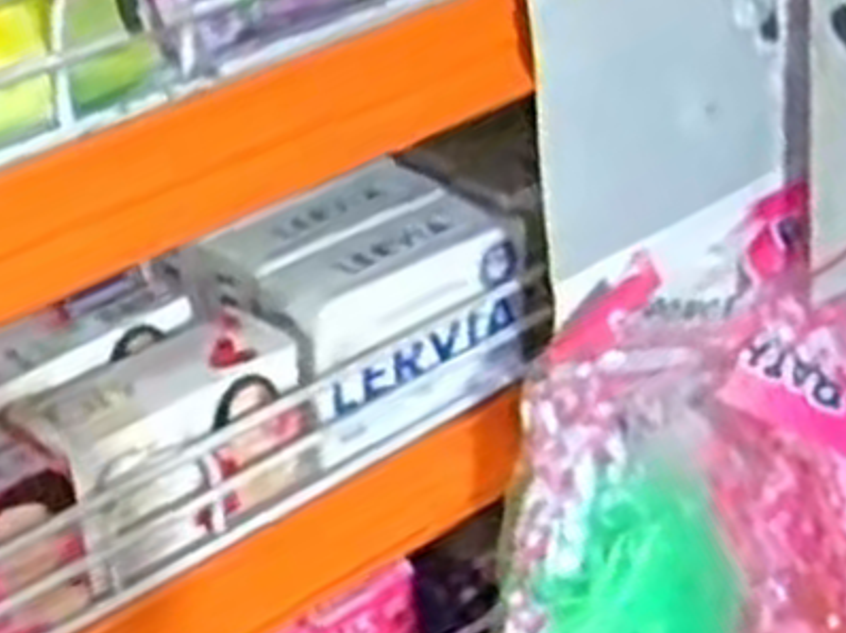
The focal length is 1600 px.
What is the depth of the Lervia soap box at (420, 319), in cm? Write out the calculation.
Endpoints: (309, 359), (530, 249)
Physical size ≈ 8.6 cm
Size in pixels = √((530 - 309)² + (359 - 249)²) = 247 px
Depth = focal length · physical size / size in pixels = 1600 · 8.6 / 247 = 55.7 cm
